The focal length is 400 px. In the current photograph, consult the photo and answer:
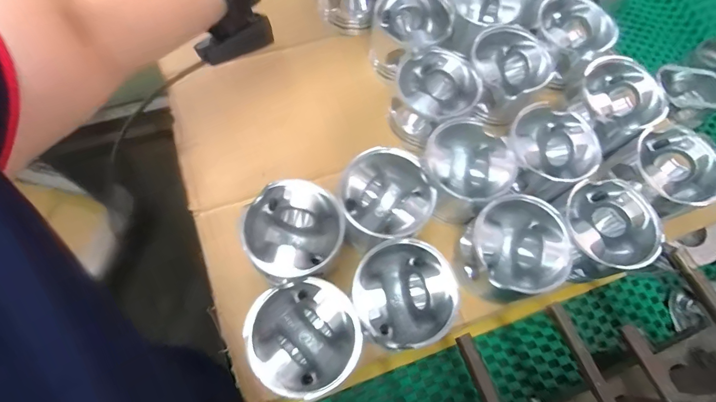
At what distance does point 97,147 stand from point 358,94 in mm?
1240

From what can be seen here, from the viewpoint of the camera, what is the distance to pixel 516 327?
48.4 centimetres

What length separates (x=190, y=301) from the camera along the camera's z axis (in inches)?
44.25

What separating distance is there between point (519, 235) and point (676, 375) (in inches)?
6.40

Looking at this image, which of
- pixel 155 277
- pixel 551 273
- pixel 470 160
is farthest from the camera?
pixel 155 277

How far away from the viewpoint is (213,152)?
45.0 centimetres

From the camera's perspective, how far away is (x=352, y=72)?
496mm

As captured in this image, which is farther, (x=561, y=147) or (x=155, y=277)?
(x=155, y=277)

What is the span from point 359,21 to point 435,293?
35.8cm

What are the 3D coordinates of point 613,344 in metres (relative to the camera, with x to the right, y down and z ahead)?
(0.313, 0.176, 0.492)

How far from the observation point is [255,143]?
0.453 metres

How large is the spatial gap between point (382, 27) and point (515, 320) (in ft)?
1.290

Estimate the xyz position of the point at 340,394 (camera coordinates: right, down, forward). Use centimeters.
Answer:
(-1.9, 21.8, 45.3)

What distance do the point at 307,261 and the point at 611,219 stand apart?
0.312 m

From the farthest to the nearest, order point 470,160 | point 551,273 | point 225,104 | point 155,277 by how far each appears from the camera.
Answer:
point 155,277 → point 225,104 → point 470,160 → point 551,273

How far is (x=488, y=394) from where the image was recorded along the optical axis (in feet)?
0.853

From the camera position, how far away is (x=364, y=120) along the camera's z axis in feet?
1.523

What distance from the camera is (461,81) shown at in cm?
43.7

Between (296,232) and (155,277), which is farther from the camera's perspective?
(155,277)

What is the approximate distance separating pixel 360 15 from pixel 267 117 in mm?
181

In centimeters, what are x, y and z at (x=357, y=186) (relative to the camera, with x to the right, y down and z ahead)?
(0.0, -1.4, 37.8)

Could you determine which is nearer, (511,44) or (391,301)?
(391,301)

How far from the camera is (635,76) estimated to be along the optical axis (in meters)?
0.446
